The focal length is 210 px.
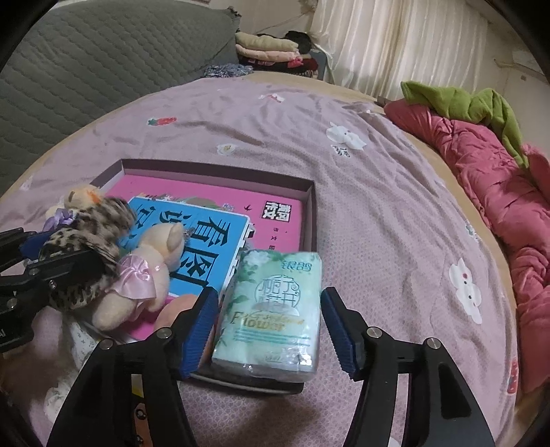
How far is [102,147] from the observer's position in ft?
1.028

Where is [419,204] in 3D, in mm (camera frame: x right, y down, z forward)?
(244, -51, 286)

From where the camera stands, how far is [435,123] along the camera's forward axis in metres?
0.534

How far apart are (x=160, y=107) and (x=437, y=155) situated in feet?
3.030

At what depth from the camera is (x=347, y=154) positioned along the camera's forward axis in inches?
13.66

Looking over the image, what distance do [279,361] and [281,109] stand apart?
553 millimetres

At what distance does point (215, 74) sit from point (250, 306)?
130.9 centimetres

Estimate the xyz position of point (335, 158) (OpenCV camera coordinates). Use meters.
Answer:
(0.107, -0.129, 0.326)

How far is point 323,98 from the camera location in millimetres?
650

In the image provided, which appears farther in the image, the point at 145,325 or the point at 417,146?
the point at 417,146

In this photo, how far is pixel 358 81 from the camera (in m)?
1.834

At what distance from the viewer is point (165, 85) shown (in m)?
0.718

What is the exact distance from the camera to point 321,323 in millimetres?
152

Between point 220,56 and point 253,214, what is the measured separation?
1.431 m

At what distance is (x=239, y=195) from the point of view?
10.12 inches

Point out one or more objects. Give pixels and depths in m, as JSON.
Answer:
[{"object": "pale green plastic-wrapped tissue pack", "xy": [275, 309], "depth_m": 0.102}, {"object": "pink bow", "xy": [144, 275], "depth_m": 0.116}]

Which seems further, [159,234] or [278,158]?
[278,158]

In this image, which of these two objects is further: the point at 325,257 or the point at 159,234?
the point at 325,257
